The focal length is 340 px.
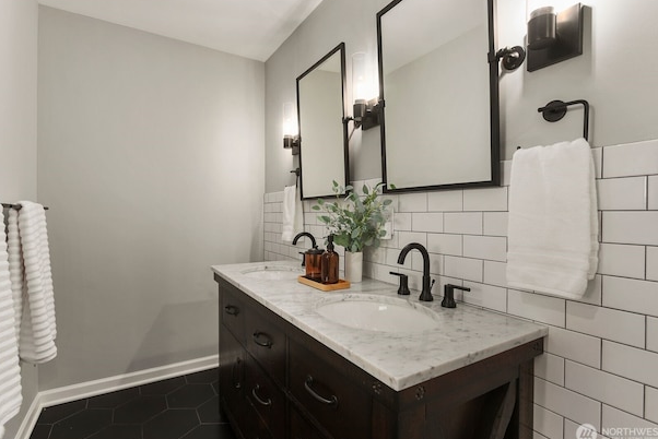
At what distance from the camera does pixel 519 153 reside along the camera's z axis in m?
1.00

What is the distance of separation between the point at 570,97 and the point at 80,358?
9.60ft

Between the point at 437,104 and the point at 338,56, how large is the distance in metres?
0.82

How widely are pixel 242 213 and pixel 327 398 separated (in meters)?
2.05

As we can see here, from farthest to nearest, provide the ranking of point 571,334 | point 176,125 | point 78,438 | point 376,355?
1. point 176,125
2. point 78,438
3. point 571,334
4. point 376,355

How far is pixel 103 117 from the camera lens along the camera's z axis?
7.42ft

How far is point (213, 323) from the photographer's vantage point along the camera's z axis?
8.81ft

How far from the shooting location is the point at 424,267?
4.18ft

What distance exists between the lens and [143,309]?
2.42 meters

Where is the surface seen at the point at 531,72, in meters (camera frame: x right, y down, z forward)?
(0.62, -0.45, 1.03)

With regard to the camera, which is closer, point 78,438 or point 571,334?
point 571,334

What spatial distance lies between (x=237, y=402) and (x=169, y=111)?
2010mm

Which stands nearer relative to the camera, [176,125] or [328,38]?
[328,38]

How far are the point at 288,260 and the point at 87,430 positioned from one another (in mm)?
1477

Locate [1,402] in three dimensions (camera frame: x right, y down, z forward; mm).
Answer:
(-1063, 594, 1094)

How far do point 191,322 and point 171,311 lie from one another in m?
0.18

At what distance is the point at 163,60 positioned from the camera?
2.45 m

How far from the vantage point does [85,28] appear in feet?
7.23

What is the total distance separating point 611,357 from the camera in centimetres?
86

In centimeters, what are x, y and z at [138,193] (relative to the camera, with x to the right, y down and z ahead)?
(-135, -18, 238)

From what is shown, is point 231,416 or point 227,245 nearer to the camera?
point 231,416

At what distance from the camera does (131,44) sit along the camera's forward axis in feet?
7.69

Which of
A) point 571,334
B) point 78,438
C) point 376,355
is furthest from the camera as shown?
point 78,438
